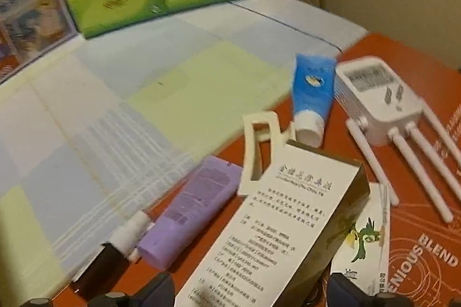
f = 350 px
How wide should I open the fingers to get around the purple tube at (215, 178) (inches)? 1.3 inches.
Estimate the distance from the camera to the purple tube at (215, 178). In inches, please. 11.3 inches.
